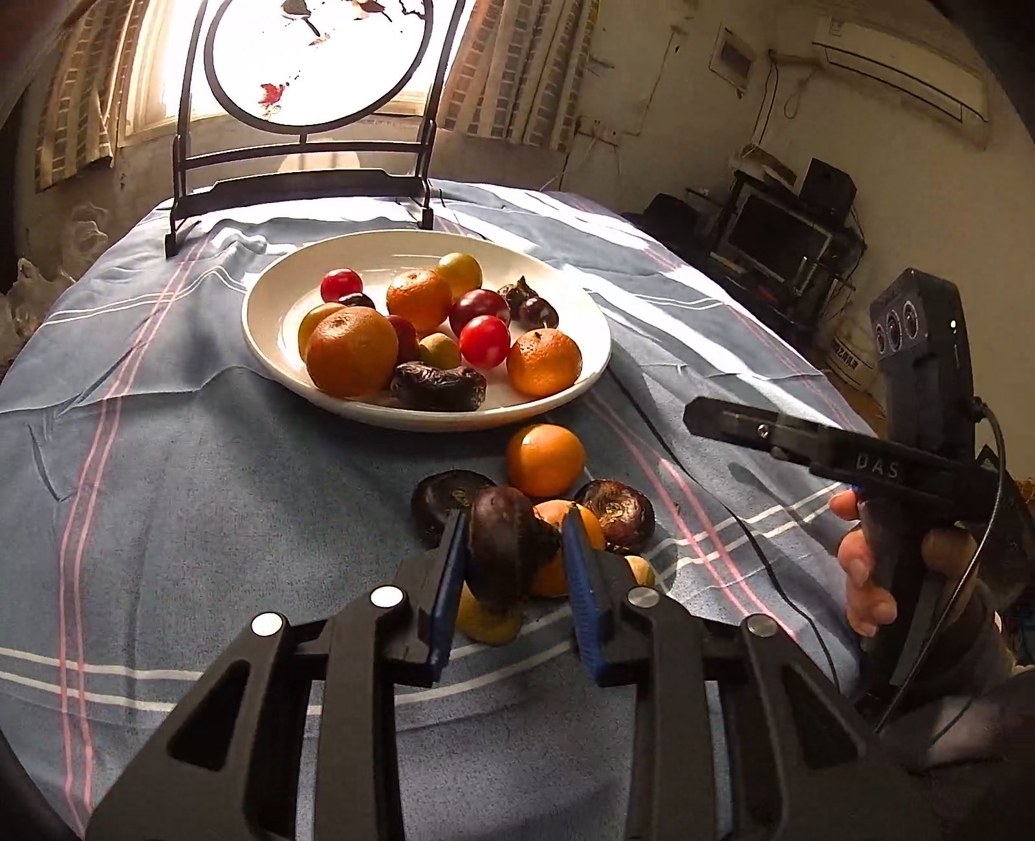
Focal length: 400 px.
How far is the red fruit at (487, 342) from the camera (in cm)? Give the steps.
True span ≈ 2.9 cm
Edges: (459, 342), (510, 342)
Span in pixels = 510 - 459 = 51 px
Distance from the camera = focal length * true span / span in pixels = 400 * 2.9 / 51 = 22.7 cm
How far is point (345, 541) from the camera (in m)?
0.151
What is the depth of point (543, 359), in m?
0.216
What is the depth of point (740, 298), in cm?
100.2
